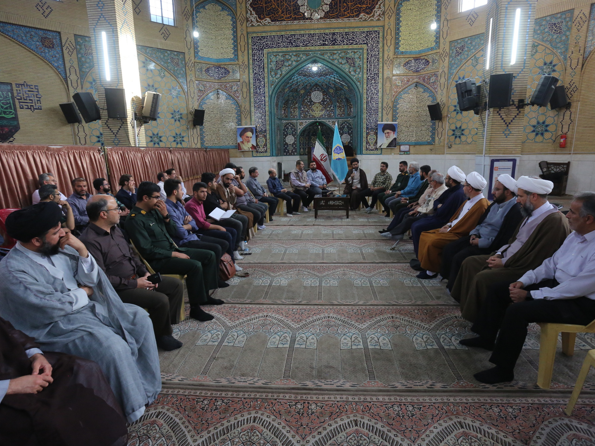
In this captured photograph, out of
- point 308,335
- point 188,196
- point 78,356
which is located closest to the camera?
point 78,356

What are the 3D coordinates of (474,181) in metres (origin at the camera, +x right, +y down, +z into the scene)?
(1.77, -0.41, 3.43)

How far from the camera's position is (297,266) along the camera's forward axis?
4.20 meters

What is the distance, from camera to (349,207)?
704cm

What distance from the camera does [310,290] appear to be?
3455 millimetres

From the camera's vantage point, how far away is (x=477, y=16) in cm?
924

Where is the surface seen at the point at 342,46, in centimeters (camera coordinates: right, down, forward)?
(144, -564, 1104)

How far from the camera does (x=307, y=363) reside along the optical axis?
2284 mm

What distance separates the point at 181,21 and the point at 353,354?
456 inches

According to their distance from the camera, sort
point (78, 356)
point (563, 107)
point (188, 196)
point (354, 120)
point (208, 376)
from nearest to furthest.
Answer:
point (78, 356) < point (208, 376) < point (188, 196) < point (563, 107) < point (354, 120)

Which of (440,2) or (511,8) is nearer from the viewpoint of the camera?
(511,8)

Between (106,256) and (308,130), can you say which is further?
(308,130)

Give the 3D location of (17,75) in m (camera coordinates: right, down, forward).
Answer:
(-6.39, -3.37, 8.14)

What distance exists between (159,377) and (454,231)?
2.99 m

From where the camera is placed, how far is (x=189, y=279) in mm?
2927

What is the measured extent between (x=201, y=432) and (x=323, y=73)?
43.0 ft

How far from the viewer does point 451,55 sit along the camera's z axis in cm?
1007

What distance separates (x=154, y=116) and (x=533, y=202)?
25.4 ft

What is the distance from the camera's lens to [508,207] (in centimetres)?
297

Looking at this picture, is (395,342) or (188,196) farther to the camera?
(188,196)

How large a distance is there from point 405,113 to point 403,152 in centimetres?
123

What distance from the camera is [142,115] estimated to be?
26.0ft

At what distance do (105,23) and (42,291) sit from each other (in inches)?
293
